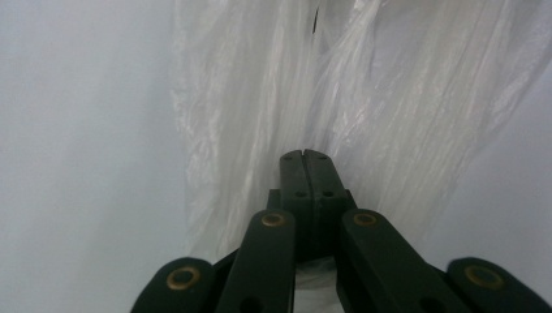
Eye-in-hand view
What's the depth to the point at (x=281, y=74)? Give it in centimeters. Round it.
About 11 centimeters.

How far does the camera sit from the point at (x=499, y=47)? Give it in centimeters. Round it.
The depth is 10 centimeters.

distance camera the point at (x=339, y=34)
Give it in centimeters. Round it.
It's about 11 centimeters away.

